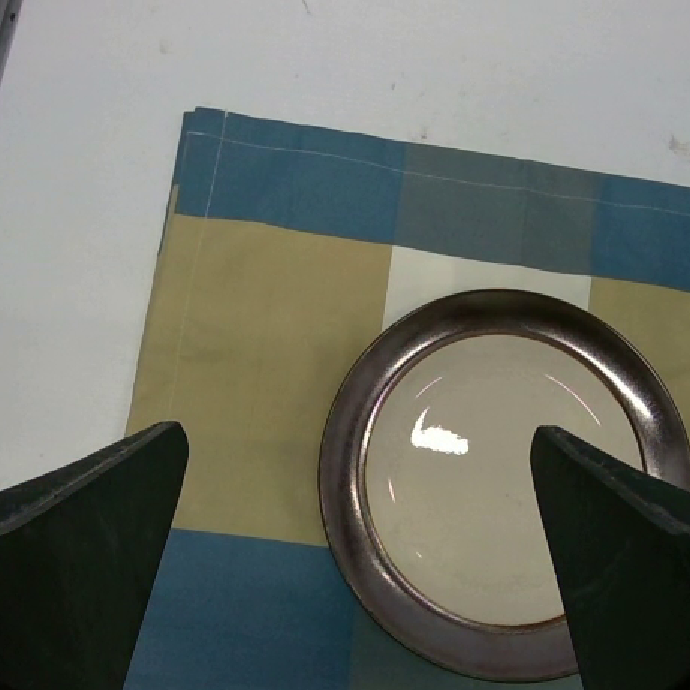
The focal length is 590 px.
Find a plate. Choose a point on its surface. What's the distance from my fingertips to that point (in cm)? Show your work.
Where the fingertips would meet: at (358, 435), depth ≈ 14.9 cm
Plate: at (427, 497), depth ≈ 34.5 cm
Forward = object depth - fingertip depth = 34.5 - 14.9 = 19.6 cm
Right of the fingertips ≈ 3.3 cm
Down from the fingertips ≈ 5.9 cm
Distance = sqrt(forward^2 + right^2 + down^2) = sqrt(19.6^2 + 3.3^2 + 5.9^2) = 20.7 cm
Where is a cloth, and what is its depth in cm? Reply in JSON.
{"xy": [307, 235], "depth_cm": 38.1}
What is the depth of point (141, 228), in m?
0.372
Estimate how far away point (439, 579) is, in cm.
33.5
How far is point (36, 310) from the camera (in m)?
0.355
